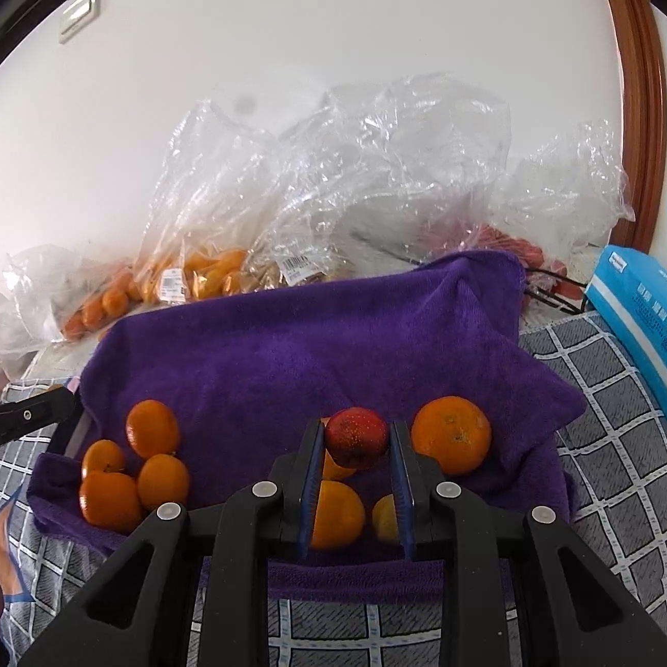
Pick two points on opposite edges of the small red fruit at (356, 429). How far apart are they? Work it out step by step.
True size ≈ 2.4 cm
Opposite edges: (354, 469), (358, 407)
Apparent size = √((358 - 354)² + (469 - 407)²) = 62 px
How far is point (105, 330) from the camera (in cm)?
31.2
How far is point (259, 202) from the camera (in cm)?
29.8
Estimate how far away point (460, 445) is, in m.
0.138
